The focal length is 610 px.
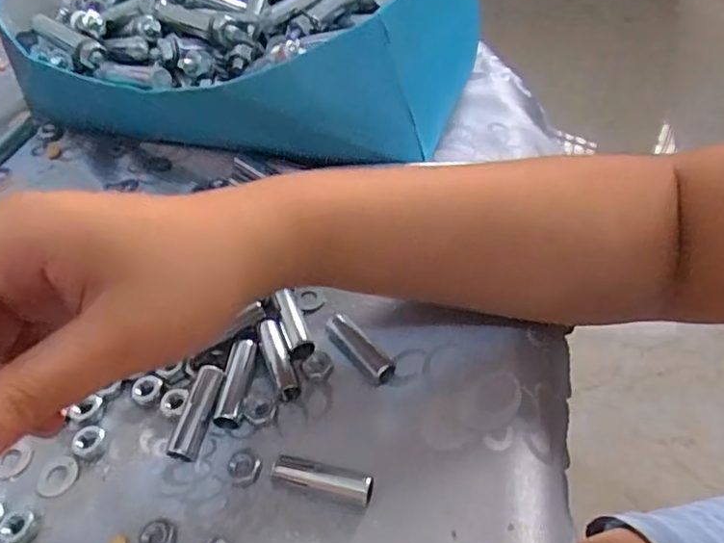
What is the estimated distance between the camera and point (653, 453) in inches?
39.94

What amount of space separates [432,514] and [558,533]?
0.162 ft

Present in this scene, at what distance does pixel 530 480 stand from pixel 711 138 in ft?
6.042

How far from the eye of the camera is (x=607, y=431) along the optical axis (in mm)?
1038

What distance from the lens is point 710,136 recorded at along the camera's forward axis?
5.671ft

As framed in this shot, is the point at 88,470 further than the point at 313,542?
Yes

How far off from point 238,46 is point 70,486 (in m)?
0.218

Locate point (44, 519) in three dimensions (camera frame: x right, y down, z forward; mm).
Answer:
(-124, 97, 241)

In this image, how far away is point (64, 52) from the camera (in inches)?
12.90

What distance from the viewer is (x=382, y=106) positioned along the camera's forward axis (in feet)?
1.047

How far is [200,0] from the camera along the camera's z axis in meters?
0.327

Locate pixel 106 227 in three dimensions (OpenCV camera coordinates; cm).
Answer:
(-7.4, -1.3, 17.8)

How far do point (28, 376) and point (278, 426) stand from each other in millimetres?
112

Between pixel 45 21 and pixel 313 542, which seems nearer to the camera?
pixel 313 542

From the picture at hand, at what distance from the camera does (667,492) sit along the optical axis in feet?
3.206

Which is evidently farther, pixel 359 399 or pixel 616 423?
pixel 616 423

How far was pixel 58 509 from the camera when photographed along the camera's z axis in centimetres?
24.2

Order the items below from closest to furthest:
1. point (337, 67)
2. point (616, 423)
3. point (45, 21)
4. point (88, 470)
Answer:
point (88, 470), point (337, 67), point (45, 21), point (616, 423)

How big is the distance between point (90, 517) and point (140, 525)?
21 mm

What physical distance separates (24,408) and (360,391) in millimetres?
136

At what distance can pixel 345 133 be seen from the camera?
0.325 metres

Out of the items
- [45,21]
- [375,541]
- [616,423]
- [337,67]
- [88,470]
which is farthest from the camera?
[616,423]

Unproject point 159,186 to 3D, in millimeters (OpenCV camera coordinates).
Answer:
(-121, -51, 367)
